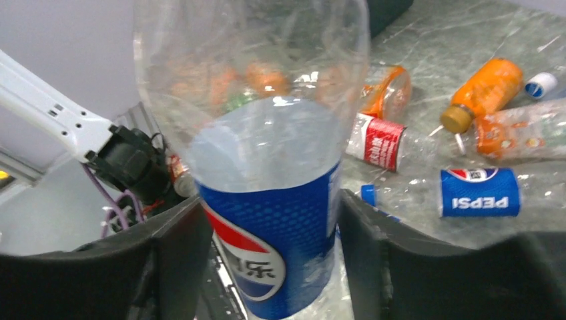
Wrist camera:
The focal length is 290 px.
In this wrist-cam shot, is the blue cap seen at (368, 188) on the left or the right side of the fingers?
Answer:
right
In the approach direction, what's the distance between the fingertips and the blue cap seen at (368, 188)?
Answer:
about 0.134 metres
